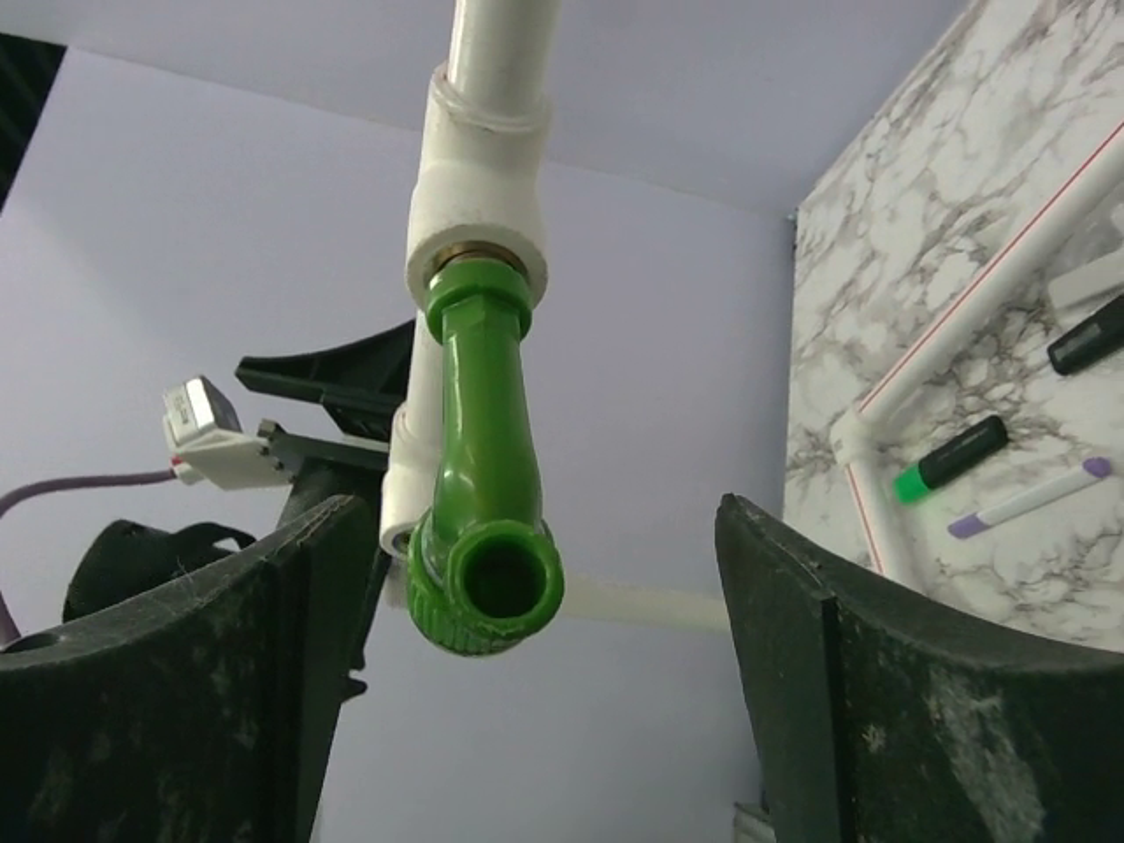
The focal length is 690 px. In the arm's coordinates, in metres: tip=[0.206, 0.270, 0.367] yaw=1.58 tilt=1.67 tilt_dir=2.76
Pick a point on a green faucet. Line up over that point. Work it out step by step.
Green faucet: pixel (483, 457)
Where the gripper would land: right of the picture
Offset right in the picture ≈ 0.011 m (measured parallel to the ground, though from here the point appears left of the landing spot)
Offset up in the picture ≈ 0.000 m
Picture right, in the arm's axes = (cos(yaw), sin(yaw)) = (cos(1.58), sin(1.58)) = (-0.009, 1.000)
Picture up, in the arm's axes = (-sin(yaw), cos(yaw)) = (-1.000, -0.009)
Move = offset right · picture right + offset up · picture up = 0.011 · (-0.009, 1.000) + 0.000 · (-1.000, -0.009) = (0.000, 0.011) m
Goal = tip + move = (0.206, 0.270) + (0.000, 0.011) = (0.206, 0.281) m
Length of the move = √(0.000² + 0.011²) = 0.011 m
Lined up already (within 0.02 m)? 0.011 < 0.02, so yes
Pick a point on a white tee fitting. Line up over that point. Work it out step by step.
White tee fitting: pixel (478, 211)
Where the gripper would land: right of the picture
Offset right in the picture ≈ 0.045 m (measured parallel to the ground, though from here the point appears left of the landing spot)
Offset up in the picture ≈ 0.075 m
Picture right, in the arm's axes = (cos(yaw), sin(yaw)) = (cos(1.58), sin(1.58)) = (-0.009, 1.000)
Picture up, in the arm's axes = (-sin(yaw), cos(yaw)) = (-1.000, -0.009)
Move = offset right · picture right + offset up · picture up = 0.045 · (-0.009, 1.000) + 0.075 · (-1.000, -0.009) = (-0.075, 0.044) m
Goal = tip + move = (0.206, 0.270) + (-0.075, 0.044) = (0.131, 0.314) m
Length of the move = √((-0.075)² + 0.044²) = 0.087 m
Lined up already (within 0.02 m)? 0.087 ≥ 0.02, so no
